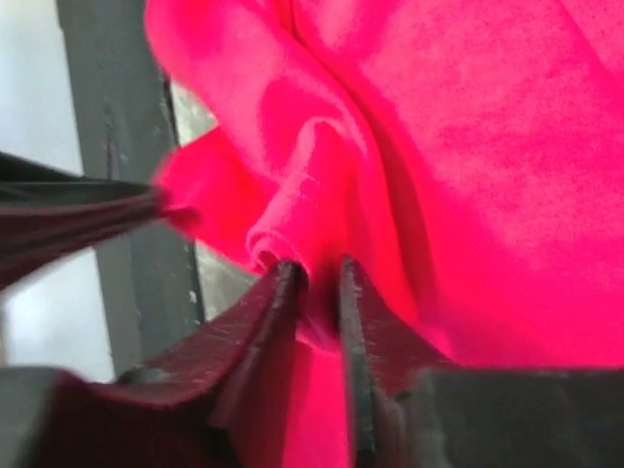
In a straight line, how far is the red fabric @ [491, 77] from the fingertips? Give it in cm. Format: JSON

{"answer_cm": 7.4}

